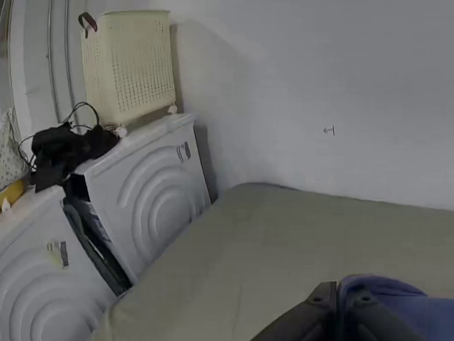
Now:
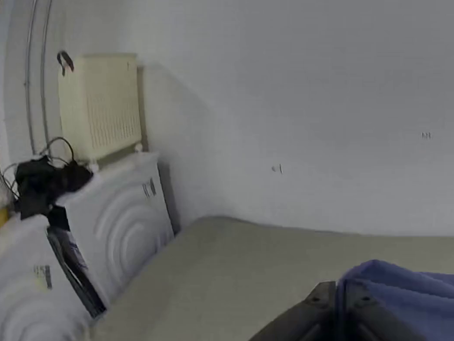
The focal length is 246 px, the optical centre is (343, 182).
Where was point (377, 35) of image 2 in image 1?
out of view
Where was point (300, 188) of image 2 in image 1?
[354, 153]
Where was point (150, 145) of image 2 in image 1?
[185, 106]
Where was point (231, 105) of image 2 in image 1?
[276, 59]
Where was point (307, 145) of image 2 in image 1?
[364, 104]
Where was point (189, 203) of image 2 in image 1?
[229, 168]
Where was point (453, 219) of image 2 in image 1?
out of view
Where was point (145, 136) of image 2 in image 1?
[180, 97]
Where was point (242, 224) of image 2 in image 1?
[286, 192]
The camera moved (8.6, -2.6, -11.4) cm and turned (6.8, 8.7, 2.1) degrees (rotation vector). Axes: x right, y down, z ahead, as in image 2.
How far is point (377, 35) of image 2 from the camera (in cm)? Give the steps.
Same point in image 1: out of view, so can't triangulate
Depth by eye ≈ 86.5 cm
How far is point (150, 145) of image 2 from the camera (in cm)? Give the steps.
Same point in image 1: (185, 106)
Lens distortion: too large to triangulate
Depth by eye ≈ 106.8 cm
